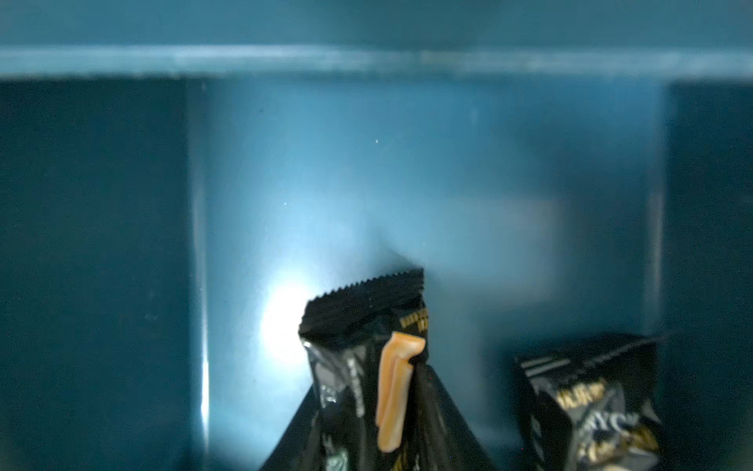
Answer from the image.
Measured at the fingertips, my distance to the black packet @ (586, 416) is 6.7 cm.
